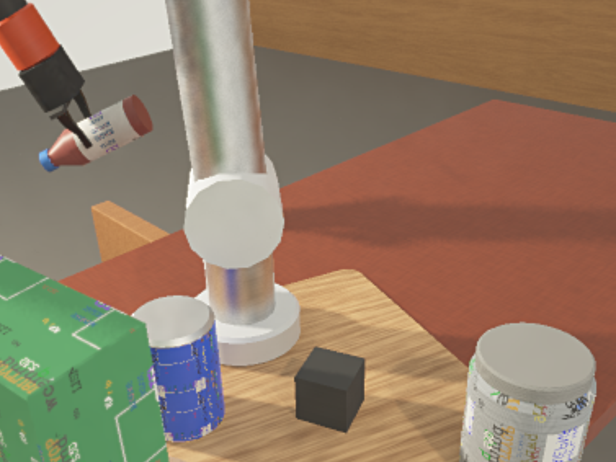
Quick one: depth of the jar at pixel x=526, y=415?
=> about 47.6 cm
Quick one: depth of the surface at x=420, y=390?
=> about 64.3 cm
Quick one: depth of the surface at x=497, y=390?
=> about 48.8 cm
Quick one: depth of the surface at x=607, y=275?
=> about 82.4 cm
Quick one: depth of the block at pixel x=329, y=389?
=> about 58.0 cm
